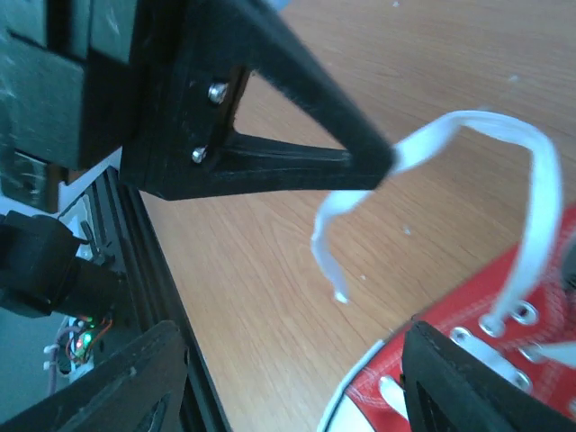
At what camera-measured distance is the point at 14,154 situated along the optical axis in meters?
0.086

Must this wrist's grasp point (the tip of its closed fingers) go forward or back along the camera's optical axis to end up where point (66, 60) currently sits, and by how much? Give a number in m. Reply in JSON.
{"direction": "back", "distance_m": 0.022}

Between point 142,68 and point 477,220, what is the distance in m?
0.240

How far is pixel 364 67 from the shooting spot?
40.0cm

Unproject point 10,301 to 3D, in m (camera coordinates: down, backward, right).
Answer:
(0.078, -0.319, -0.254)

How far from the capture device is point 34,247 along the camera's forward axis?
1.067 feet

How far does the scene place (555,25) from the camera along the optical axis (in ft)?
0.976

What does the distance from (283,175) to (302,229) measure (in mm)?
214

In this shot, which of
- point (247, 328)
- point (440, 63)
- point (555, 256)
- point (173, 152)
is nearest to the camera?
point (173, 152)

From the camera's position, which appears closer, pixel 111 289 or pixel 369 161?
pixel 369 161

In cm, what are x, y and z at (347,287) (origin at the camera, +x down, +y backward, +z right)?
(5.7, -27.8, 4.7)

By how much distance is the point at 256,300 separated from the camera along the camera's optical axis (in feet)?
1.043

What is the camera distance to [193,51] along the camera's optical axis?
0.296ft

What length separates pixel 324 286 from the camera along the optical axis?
28.9cm

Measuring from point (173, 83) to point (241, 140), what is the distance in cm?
4.5

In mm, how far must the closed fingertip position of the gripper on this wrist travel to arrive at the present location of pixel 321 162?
59

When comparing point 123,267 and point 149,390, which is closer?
point 149,390

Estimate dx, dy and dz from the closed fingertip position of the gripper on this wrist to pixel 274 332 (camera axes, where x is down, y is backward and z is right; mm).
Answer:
(63, -197, -12)

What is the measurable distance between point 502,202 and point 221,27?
23.6 cm

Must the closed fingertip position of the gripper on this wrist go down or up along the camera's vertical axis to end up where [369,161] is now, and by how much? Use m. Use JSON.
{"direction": "up", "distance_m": 0.052}

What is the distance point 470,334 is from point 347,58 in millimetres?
354

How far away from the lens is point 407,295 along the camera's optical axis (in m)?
0.251

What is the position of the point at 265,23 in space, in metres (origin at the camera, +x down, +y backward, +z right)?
(-0.051, -0.094, -0.006)

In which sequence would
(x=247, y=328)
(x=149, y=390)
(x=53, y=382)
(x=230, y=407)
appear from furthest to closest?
1. (x=53, y=382)
2. (x=247, y=328)
3. (x=230, y=407)
4. (x=149, y=390)

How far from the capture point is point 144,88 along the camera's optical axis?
0.096m

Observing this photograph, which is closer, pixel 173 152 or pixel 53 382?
pixel 173 152

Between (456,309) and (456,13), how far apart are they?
0.331 metres
